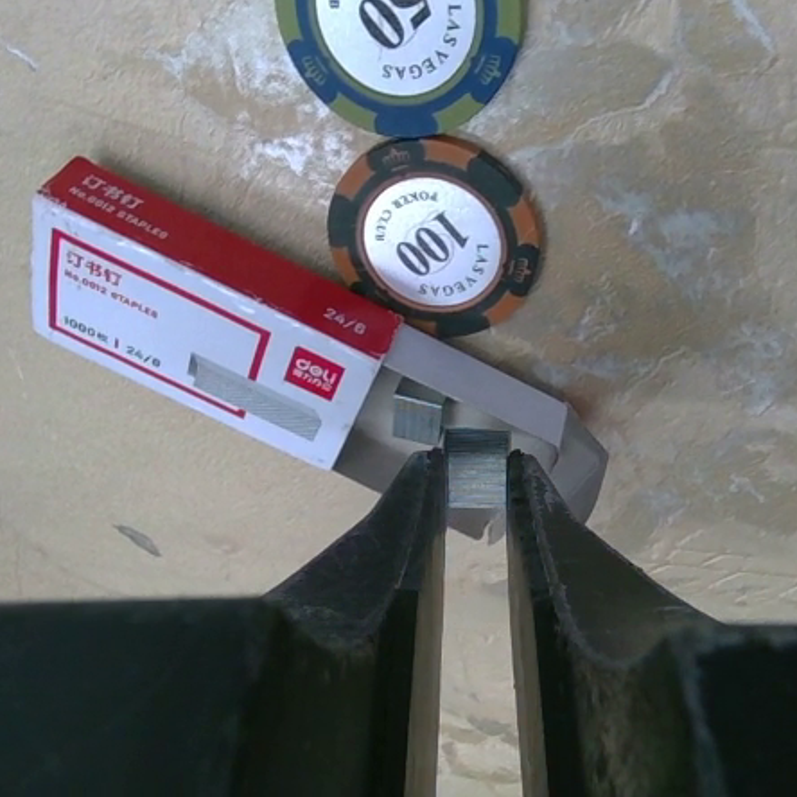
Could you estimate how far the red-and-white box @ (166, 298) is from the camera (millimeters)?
143 mm.

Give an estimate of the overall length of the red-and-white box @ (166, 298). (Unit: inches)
2.6 in.

